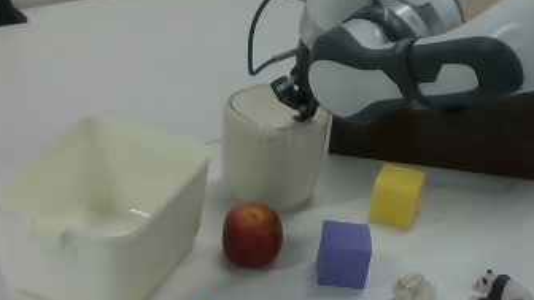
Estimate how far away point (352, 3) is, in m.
1.018
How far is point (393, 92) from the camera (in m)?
0.919
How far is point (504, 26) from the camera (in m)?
0.818
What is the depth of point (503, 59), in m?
0.818
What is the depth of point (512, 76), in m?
0.825
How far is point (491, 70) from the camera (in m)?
0.828
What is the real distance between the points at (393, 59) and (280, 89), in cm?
31.5
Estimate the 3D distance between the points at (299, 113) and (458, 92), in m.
0.431
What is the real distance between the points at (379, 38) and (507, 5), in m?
0.158
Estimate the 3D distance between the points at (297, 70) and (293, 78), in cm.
1.6
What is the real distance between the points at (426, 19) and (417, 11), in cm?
1.3
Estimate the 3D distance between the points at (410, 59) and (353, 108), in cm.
10.2
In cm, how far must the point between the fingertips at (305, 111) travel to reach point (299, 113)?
2.3
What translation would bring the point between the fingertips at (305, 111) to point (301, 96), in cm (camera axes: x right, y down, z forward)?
-0.8, -1.5, -5.3
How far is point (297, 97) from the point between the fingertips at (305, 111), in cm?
5.9
